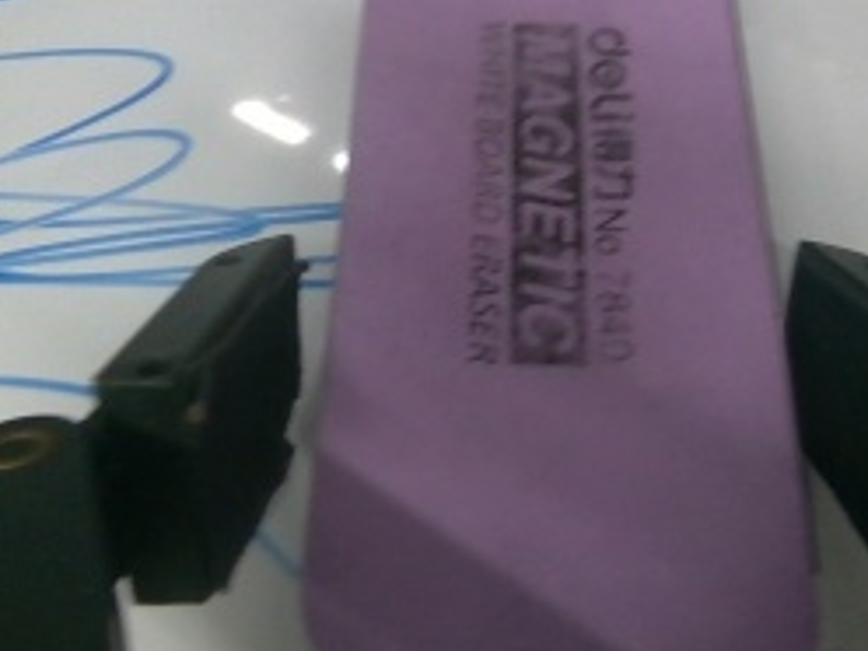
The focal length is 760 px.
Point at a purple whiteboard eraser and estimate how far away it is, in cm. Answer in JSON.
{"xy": [561, 526], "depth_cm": 7.0}
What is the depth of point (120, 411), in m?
0.06
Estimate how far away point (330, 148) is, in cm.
12.7
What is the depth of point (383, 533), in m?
0.07
